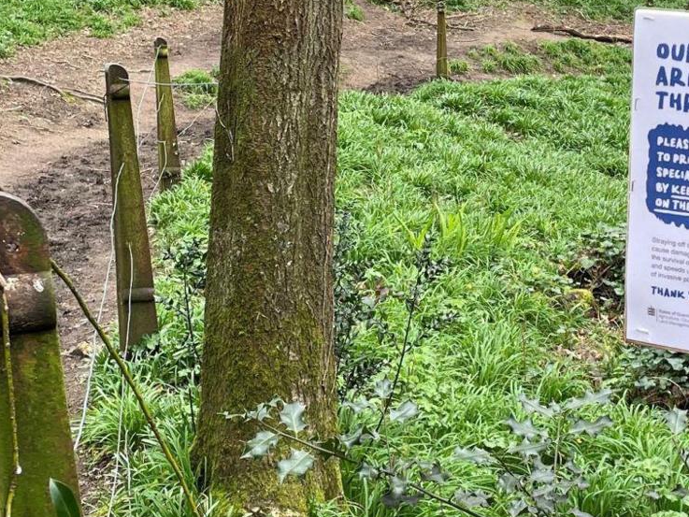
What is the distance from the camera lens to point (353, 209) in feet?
22.8

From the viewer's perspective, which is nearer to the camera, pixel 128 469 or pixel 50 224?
pixel 128 469

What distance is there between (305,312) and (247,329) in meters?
0.20

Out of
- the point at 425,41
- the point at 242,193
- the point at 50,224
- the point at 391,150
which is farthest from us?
the point at 425,41

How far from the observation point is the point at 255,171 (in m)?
3.60

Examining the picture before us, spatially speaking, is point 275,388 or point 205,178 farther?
point 205,178

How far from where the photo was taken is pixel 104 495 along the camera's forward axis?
410 centimetres

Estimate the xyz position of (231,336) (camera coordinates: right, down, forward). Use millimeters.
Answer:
(-373, 259, 3685)

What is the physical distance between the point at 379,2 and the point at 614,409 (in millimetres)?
13349

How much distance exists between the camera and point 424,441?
433 cm

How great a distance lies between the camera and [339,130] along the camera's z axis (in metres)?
9.23

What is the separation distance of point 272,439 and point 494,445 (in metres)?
1.44

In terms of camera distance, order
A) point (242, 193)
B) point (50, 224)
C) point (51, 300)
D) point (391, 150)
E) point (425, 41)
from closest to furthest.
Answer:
point (51, 300) < point (242, 193) < point (50, 224) < point (391, 150) < point (425, 41)

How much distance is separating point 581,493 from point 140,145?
593 cm

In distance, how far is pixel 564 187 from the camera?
345 inches

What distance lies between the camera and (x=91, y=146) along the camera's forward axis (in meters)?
9.26

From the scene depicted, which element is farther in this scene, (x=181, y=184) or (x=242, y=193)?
(x=181, y=184)

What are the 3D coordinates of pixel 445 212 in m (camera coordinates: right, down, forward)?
(0.66, -0.30, 6.99)

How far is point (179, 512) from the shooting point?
3834 mm

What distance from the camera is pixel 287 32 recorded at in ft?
11.6

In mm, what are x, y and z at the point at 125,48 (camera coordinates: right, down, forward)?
(-2447, -2381, 12510)

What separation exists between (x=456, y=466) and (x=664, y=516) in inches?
32.5

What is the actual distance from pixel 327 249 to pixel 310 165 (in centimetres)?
30
